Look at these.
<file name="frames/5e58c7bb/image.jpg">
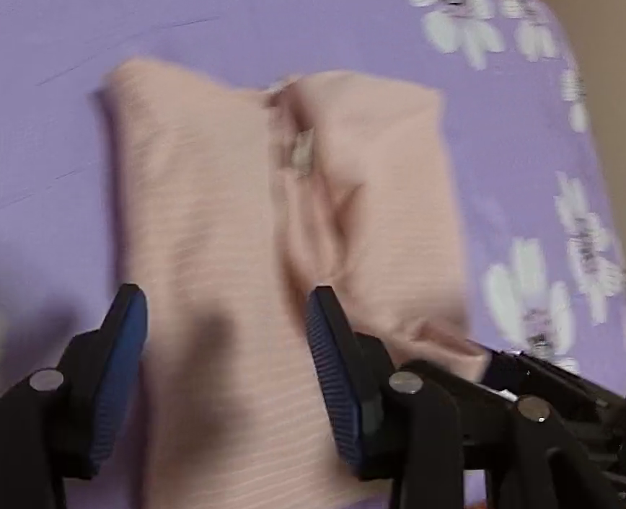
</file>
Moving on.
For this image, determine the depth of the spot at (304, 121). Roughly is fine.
0.24 m.
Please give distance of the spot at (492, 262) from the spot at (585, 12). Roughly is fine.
1.45 m.
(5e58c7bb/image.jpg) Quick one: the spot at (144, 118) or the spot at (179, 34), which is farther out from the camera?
The spot at (179, 34).
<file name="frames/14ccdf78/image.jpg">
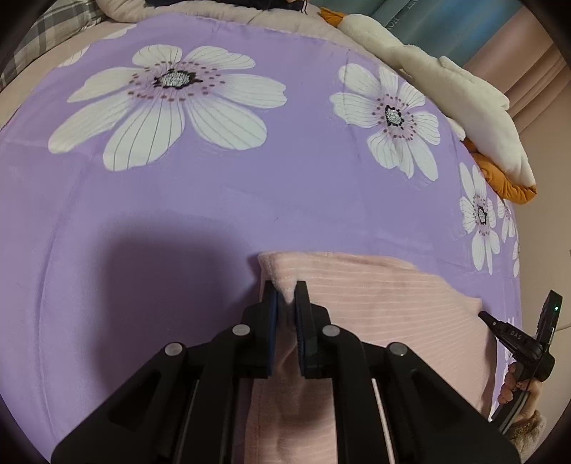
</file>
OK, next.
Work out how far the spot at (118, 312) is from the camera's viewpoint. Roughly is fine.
0.08 m.
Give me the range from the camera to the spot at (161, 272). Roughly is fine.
0.10 m.
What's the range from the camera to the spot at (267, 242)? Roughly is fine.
0.14 m.
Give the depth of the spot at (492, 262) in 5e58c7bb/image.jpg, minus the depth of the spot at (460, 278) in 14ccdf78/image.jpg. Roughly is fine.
0.15 m.
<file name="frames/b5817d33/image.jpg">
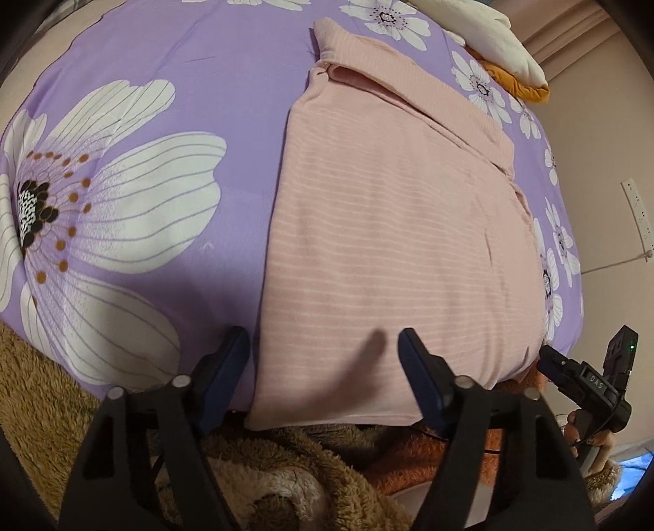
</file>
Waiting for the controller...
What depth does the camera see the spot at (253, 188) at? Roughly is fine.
0.12 m.
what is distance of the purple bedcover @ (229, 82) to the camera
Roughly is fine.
0.14 m.
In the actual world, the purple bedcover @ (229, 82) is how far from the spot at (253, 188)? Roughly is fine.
0.10 m.
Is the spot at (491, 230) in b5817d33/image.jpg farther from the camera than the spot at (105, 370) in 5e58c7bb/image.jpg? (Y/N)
Y.
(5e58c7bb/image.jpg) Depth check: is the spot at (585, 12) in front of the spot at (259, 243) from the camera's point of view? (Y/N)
N.
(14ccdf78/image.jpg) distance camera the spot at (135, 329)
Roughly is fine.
0.08 m.
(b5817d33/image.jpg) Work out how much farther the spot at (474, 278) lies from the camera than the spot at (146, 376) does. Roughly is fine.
0.09 m.
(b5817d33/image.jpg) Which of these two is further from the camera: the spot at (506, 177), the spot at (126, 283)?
The spot at (506, 177).
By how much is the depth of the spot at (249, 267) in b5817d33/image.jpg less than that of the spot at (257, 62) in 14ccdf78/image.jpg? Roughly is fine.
0.12 m.
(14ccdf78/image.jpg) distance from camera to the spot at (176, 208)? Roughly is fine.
0.12 m.
